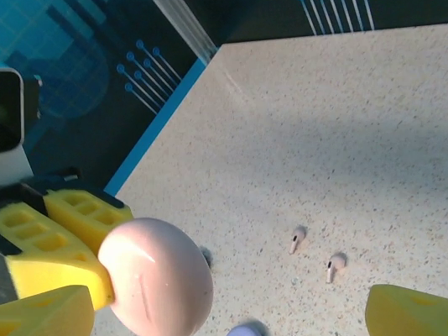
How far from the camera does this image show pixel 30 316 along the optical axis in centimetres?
7.0

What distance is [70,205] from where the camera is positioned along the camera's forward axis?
0.514 ft

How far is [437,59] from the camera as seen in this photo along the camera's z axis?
0.446m

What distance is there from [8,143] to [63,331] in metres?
0.116

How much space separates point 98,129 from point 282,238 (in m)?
0.504

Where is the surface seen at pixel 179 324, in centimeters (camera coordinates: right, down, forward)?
(-1.6, 5.6, 11.5)

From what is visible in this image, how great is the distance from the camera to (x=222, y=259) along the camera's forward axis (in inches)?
17.91

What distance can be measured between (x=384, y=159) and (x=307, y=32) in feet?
1.110

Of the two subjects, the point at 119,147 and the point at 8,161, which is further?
the point at 119,147

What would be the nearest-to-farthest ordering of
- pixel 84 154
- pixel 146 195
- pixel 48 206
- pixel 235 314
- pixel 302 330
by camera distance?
pixel 48 206 < pixel 302 330 < pixel 235 314 < pixel 146 195 < pixel 84 154

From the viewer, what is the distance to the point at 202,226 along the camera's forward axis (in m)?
0.512

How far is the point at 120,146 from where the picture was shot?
775mm

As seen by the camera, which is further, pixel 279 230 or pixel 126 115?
pixel 126 115

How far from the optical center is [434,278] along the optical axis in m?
0.308

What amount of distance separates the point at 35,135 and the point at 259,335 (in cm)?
56.7

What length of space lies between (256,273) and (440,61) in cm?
37.3

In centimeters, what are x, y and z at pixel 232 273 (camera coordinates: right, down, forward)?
(1.2, 14.0, 43.3)

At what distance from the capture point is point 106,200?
0.547 ft

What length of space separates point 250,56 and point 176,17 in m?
0.219

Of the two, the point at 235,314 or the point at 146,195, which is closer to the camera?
the point at 235,314

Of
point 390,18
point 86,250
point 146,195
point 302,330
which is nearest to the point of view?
point 86,250

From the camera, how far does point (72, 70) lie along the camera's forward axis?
0.673m

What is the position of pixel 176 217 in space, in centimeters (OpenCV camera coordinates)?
(-8.1, 8.5, 55.7)
